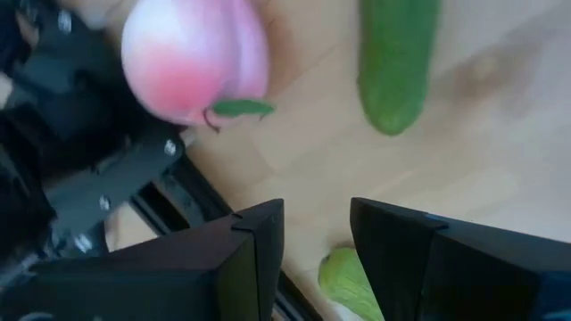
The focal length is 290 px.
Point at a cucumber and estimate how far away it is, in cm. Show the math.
Location: (398, 61)
Opposite edges: (358, 66), (428, 68)
Apparent size = √((428 - 358)² + (68 - 66)²) = 70 px
Actual size ≈ 3.9 cm
Depth = focal length · actual size / apparent size = 290 · 3.9 / 70 = 16.2 cm
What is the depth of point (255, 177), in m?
0.25
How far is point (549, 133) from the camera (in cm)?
16.1
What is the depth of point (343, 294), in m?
0.23
